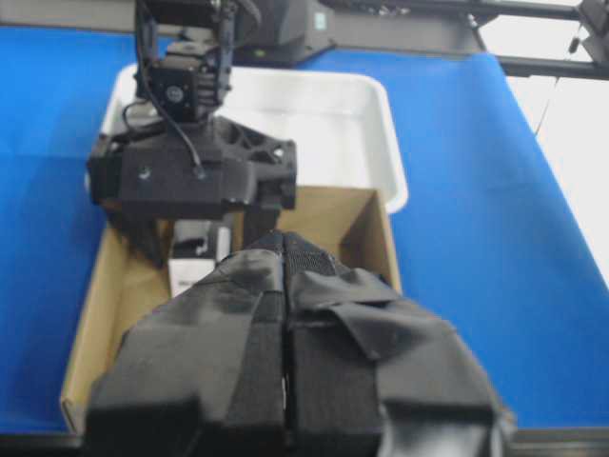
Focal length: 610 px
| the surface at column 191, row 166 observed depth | 378 millimetres |
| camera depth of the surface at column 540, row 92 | 823 millimetres |
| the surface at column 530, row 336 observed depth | 502 millimetres |
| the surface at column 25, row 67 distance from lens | 707 millimetres |
